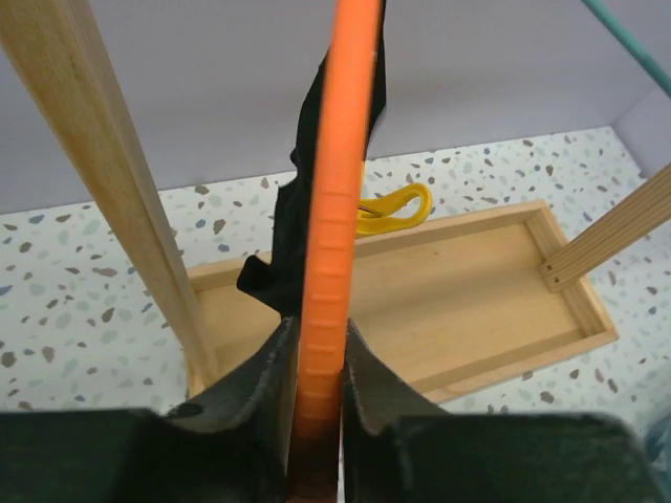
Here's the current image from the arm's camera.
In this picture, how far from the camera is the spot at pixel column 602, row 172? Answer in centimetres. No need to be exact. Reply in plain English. 78 cm, roughly.
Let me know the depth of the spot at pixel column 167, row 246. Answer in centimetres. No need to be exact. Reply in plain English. The spot at pixel column 167, row 246 sits about 22 cm away.
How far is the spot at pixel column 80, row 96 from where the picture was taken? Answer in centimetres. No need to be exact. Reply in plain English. That's 12 cm.
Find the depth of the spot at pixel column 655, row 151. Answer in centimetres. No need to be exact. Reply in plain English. The camera is 78 cm from the spot at pixel column 655, row 151.
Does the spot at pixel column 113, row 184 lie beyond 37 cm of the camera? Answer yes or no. No.
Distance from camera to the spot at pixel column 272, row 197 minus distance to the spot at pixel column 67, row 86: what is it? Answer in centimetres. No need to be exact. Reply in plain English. 51 cm more distance.
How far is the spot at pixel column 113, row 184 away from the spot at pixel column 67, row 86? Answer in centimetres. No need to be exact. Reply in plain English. The distance is about 4 cm.
